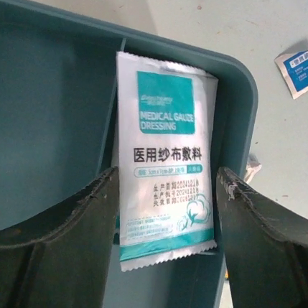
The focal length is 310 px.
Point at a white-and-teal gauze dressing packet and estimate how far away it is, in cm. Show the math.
Location: (165, 143)
Edges: (166, 61), (166, 260)
Span in the image = 260 - 61 = 199 px
Physical span: about 10.4 cm
Depth = focal length * physical span / span in the image = 310 * 10.4 / 199 = 16.2 cm
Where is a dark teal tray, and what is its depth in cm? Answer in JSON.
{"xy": [7, 121], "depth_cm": 16.0}
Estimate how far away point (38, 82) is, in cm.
16.4
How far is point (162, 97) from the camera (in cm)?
16.3
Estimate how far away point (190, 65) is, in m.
0.176
